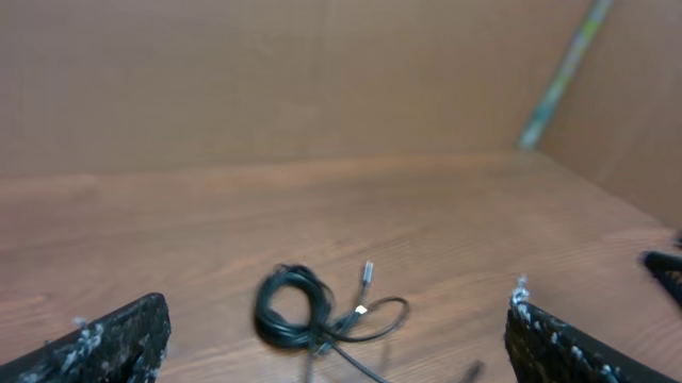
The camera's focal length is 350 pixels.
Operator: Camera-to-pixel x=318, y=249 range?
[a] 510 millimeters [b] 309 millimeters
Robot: a
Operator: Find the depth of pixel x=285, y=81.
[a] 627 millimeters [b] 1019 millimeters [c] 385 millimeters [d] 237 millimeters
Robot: a
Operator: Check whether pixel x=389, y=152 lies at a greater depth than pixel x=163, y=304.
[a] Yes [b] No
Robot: a
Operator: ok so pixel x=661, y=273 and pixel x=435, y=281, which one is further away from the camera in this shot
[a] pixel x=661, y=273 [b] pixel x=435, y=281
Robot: b
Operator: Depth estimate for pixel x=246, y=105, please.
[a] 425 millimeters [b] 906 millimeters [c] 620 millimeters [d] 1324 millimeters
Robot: c
